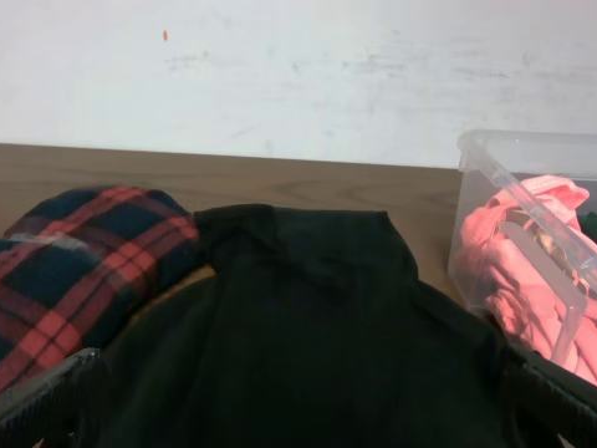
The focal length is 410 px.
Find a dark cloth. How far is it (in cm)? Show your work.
Position in the image: (309, 350)
Endpoints: (133, 326), (488, 326)
Size in pixels = 488 − 133 = 355 px
Physical size ≈ 24.2 cm
Distance = focal length × physical size ÷ size in pixels = 410 × 24.2 ÷ 355 = 27.9 cm
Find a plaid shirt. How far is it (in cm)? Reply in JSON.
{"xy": [24, 298], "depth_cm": 25.1}
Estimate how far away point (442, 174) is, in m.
0.580
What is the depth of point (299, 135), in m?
0.576
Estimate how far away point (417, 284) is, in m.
0.321
